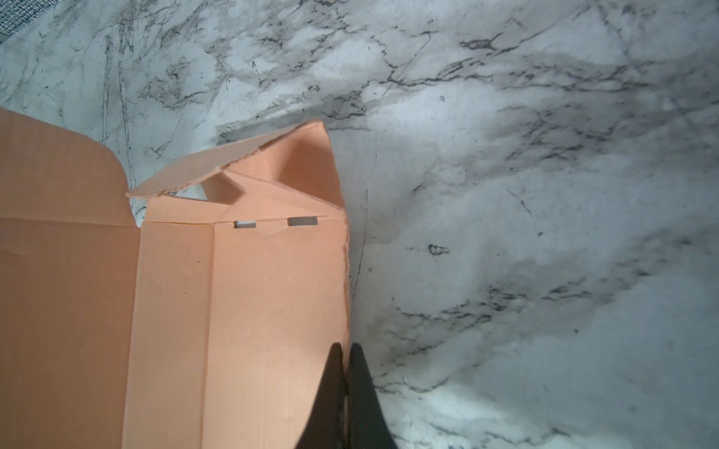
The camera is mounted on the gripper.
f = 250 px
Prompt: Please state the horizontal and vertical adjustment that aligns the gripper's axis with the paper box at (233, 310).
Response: left by 6.7 centimeters, then down by 2.0 centimeters

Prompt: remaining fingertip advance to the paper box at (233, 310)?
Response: approx. 4.3 centimeters

